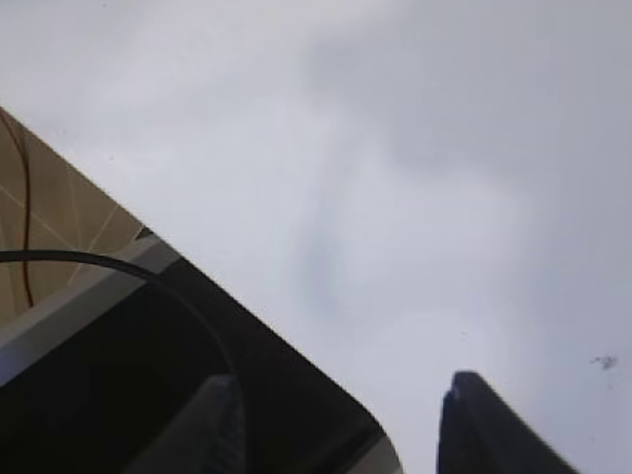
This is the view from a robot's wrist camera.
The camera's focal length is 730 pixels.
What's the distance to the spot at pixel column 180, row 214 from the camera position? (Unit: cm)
31 centimetres
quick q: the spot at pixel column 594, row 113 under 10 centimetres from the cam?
no
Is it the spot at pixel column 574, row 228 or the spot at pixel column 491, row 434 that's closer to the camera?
the spot at pixel column 491, row 434
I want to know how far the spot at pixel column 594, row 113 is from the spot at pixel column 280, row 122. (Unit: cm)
12 centimetres
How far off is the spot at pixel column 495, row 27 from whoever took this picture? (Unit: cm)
26 centimetres
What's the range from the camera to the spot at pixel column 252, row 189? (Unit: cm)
30 centimetres
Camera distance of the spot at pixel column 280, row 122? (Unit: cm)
29 centimetres
